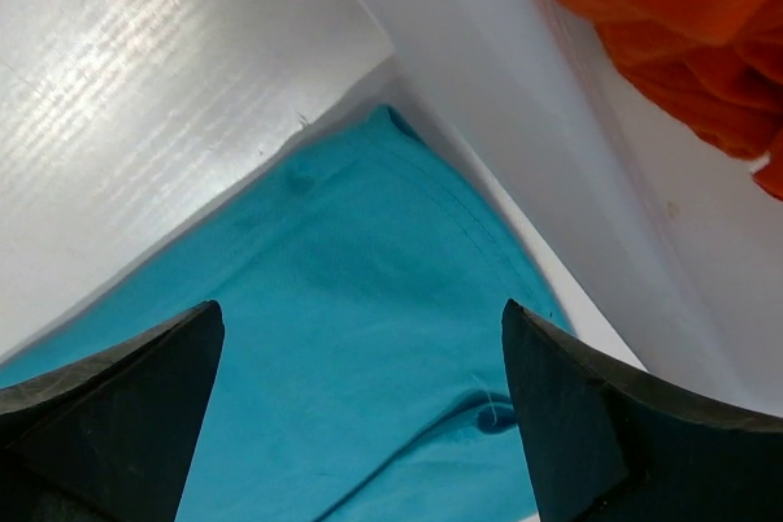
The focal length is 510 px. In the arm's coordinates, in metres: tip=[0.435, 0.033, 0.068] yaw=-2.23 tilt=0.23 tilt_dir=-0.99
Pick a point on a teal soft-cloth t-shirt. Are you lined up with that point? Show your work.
Teal soft-cloth t-shirt: at (360, 443)
Spot straight below the gripper: (354, 217)
Error right in the picture ≈ -0.003 m
Error up in the picture ≈ -0.155 m
Picture right, in the arm's axes = (cos(yaw), sin(yaw)) = (cos(-2.23), sin(-2.23)) = (-0.612, -0.790)
Picture up, in the arm's axes = (-sin(yaw), cos(yaw)) = (0.790, -0.612)
Move = error right × picture right + error up × picture up = -0.003 × (-0.612, -0.790) + (-0.155) × (0.790, -0.612) = (-0.121, 0.097) m
Target = tip + move = (0.435, 0.033) + (-0.121, 0.097) = (0.314, 0.130) m
Distance to move = √((-0.121)² + 0.097²) = 0.155 m
Lined up (within 0.02 m)? 0.155 ≥ 0.02, so no
